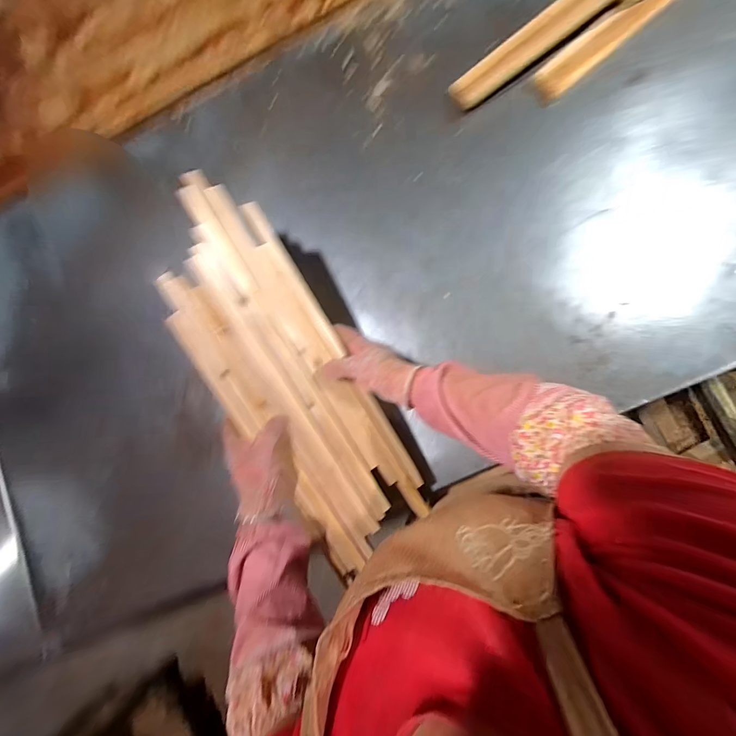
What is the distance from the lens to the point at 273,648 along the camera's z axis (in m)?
0.374

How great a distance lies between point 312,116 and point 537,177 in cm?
45.6

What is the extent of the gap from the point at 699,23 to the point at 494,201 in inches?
16.70

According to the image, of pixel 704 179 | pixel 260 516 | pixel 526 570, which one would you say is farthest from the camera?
pixel 704 179

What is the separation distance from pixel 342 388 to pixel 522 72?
66.9 cm

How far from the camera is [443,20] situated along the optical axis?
673 millimetres

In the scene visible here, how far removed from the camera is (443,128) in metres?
0.666

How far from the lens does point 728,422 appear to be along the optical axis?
0.760 metres

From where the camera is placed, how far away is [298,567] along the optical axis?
45.4cm

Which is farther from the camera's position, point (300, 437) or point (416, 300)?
point (416, 300)

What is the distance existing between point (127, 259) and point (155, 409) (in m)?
0.397

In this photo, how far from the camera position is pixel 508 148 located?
2.192 ft

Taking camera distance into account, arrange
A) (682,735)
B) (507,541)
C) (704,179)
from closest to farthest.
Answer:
(682,735)
(507,541)
(704,179)

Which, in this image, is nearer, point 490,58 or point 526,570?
point 526,570

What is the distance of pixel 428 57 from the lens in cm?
66.8

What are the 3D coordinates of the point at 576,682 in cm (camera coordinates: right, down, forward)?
(8.8, 13.3, 14.9)

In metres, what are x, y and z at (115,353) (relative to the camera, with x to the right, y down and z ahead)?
(-0.612, -0.036, 0.851)

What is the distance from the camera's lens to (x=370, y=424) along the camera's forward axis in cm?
53.8

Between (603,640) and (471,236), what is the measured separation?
63.2 cm

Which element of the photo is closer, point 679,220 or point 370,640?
point 370,640

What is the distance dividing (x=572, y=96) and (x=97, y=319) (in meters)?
1.038

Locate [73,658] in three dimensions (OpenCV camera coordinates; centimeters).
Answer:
(-91.0, 89.8, 108.8)

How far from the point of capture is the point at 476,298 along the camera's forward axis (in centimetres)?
64.2
